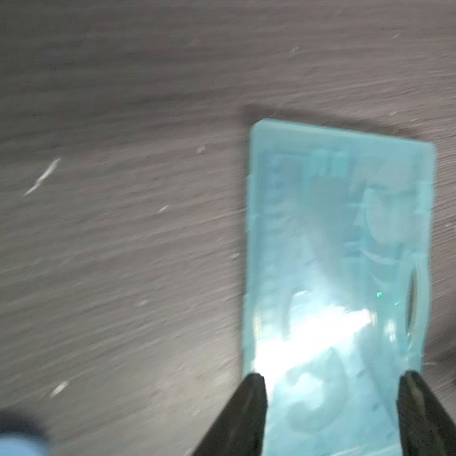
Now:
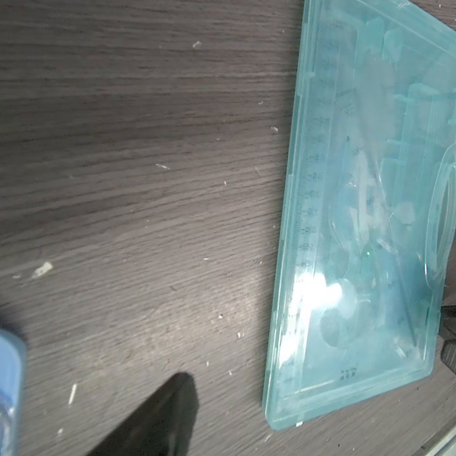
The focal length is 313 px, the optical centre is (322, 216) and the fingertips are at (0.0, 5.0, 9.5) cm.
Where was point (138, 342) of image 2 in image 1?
[131, 436]
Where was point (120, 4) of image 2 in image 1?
[107, 196]
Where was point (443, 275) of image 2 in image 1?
[420, 359]
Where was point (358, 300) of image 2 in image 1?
[326, 390]
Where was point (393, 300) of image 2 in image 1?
[364, 388]
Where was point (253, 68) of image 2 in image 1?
[211, 214]
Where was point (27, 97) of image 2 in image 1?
[46, 273]
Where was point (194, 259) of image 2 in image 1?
[172, 367]
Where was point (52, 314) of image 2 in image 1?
[68, 418]
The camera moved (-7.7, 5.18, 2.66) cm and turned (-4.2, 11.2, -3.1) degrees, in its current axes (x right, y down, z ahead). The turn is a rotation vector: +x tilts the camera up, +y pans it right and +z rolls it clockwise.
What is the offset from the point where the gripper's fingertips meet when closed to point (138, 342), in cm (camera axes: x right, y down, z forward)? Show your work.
Match in image 1: (131, 436)
Lens distortion: small
With the camera's turn undone = (131, 436) rotated by (4.2, -11.2, 3.1) degrees = (34, 421)
Disparity in x = 34 - 138 = -104 px
Pixels from centre = 34 - 322 = -288 px
Depth = (focal length * move right - pixels from centre * move ahead) / disparity = (313 * (-7.7) - (-288) * 2.66) / (-104) = (-2410.1 - (-766.08)) / (-104) = -1644.02 / (-104) = 15.8 cm
Right of the camera ~ -9.3 cm
Down from the camera ~ 6.0 cm
From the fingertips = (right, down, depth) - fingertips = (-9.3, 6.0, 15.8) - (0.0, 5.0, 9.5) = (-9.3, 1.0, 6.3) cm
Between the fingers? no
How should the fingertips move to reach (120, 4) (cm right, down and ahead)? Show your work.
Match in image 1: (107, 196)
Lens distortion: small
With the camera's turn undone = (107, 196) rotated by (4.2, -11.2, 3.1) degrees = (1, 151)
Disparity in y = 151 - 4 = 147 px
Pixels from centre = 151 - 216 = -65 px
Depth = (focal length * move down - pixels from centre * move ahead) / disparity = (313 * 5.18 - (-65) * 2.66) / 147 = (1621.34 - (-172.9)) / 147 = 1794.24 / 147 = 12.2 cm
Right of the camera ~ -7.9 cm
Down from the camera ~ -7.8 cm
From the fingertips = (right, down, depth) - fingertips = (-7.9, -7.8, 12.2) - (0.0, 5.0, 9.5) = (-7.9, -12.8, 2.7) cm
Between the fingers? no
